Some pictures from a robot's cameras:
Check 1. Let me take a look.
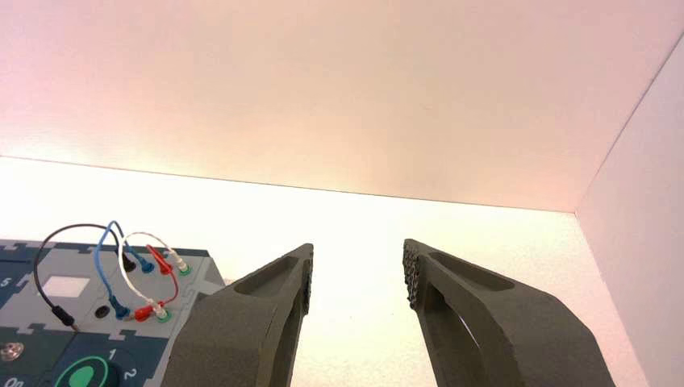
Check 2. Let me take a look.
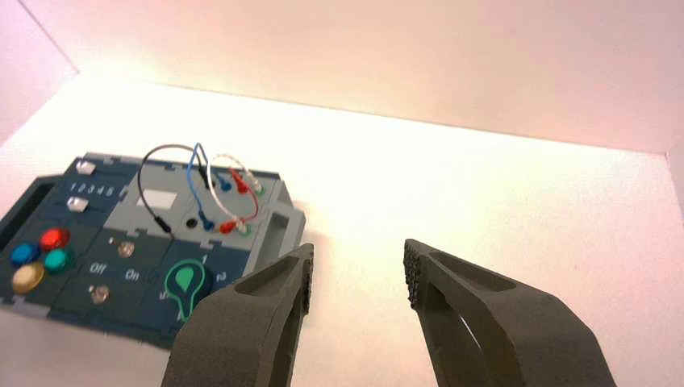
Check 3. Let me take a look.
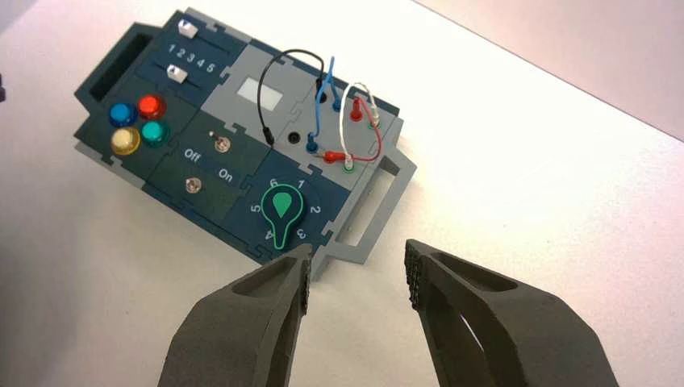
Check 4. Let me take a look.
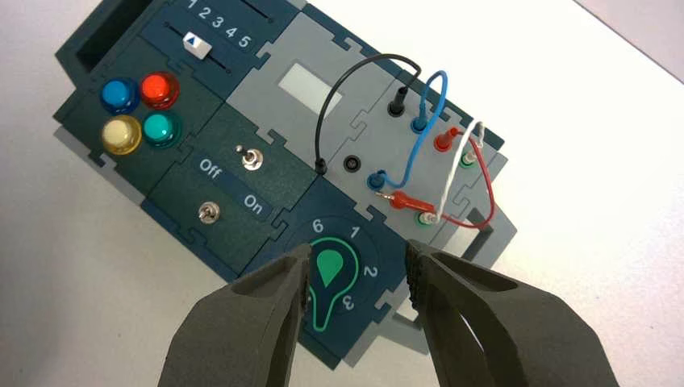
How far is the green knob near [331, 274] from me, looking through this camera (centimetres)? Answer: 24.1 centimetres
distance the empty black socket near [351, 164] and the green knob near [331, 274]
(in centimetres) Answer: 8.6 centimetres
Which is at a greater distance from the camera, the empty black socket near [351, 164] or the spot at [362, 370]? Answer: the spot at [362, 370]
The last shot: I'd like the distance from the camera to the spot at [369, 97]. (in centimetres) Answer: 27.8 centimetres
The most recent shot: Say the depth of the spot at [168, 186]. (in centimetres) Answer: 27.6 centimetres
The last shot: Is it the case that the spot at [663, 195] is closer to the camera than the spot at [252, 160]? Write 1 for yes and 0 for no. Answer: 0
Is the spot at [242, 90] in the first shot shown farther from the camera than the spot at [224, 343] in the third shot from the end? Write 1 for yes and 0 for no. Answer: 1
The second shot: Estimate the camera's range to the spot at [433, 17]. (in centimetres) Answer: 45.1 centimetres
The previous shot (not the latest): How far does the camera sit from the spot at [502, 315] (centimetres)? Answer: 7.5 centimetres
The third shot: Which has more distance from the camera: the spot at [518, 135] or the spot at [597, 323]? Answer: the spot at [518, 135]
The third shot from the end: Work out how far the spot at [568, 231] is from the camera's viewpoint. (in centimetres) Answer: 45.7 centimetres
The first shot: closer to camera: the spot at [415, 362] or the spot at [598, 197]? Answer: the spot at [415, 362]
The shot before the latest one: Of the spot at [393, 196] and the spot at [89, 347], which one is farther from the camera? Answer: the spot at [89, 347]
